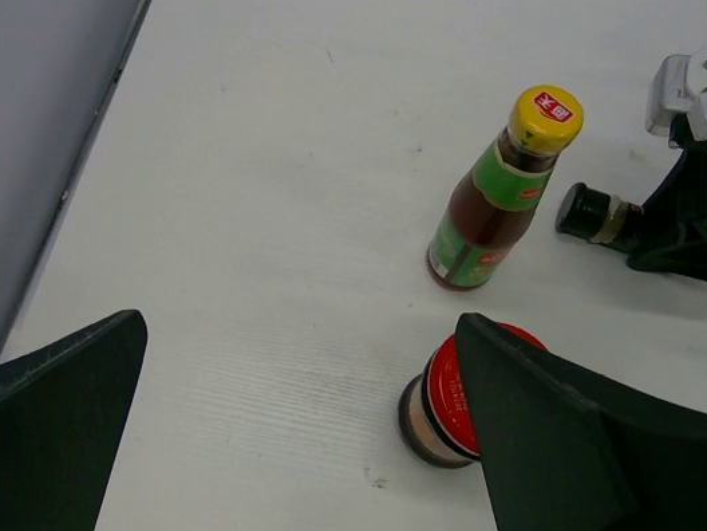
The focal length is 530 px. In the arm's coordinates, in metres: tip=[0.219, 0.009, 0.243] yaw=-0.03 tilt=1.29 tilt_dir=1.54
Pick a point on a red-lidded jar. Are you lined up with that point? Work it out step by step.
Red-lidded jar: at (434, 415)
Where the gripper would land if lowered vertically: (312, 422)
Error right in the picture ~ 0.060 m
Error up in the picture ~ -0.011 m
Picture right, in the arm's axes = (cos(yaw), sin(yaw)) = (cos(-0.03), sin(-0.03)) = (1.000, -0.030)
Picture up, in the arm's axes = (-sin(yaw), cos(yaw)) = (0.030, 1.000)
Move = error right * picture right + error up * picture up = 0.060 * (1.000, -0.030) + (-0.011) * (0.030, 1.000) = (0.060, -0.013) m
New position = tip + move = (0.219, 0.009) + (0.060, -0.013) = (0.279, -0.004) m
Length of the move = sqrt(0.060**2 + (-0.013)**2) = 0.061 m
Lined up (within 0.02 m)? 0.061 >= 0.02, so no
